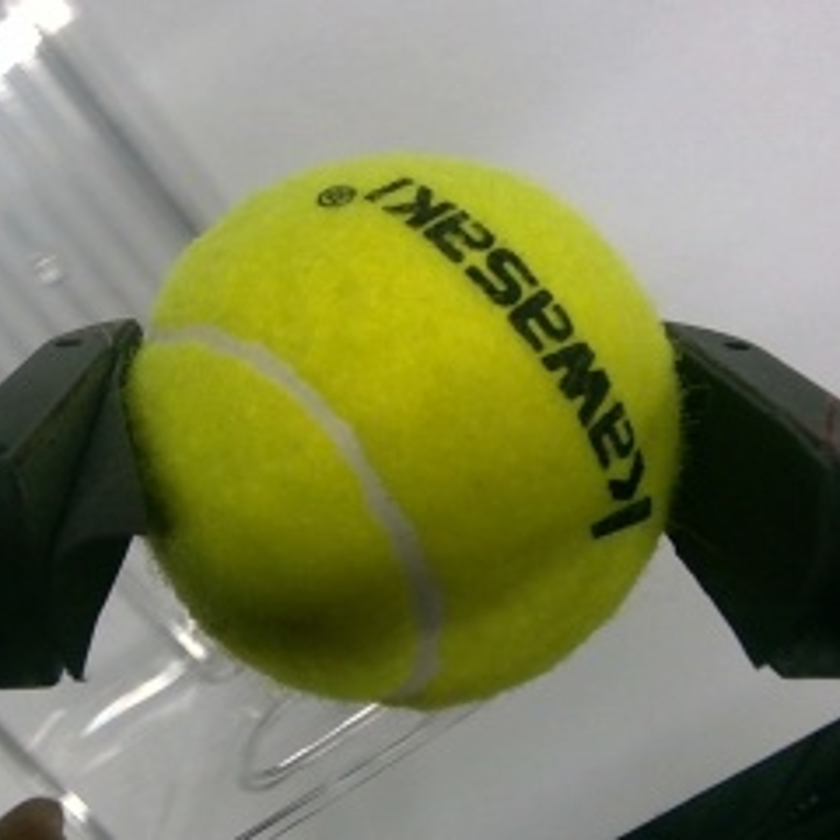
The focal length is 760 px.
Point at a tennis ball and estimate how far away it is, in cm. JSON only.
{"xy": [400, 397], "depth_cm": 7.5}
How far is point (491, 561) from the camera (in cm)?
8.0
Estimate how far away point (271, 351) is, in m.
0.080
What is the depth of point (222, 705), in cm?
23.3
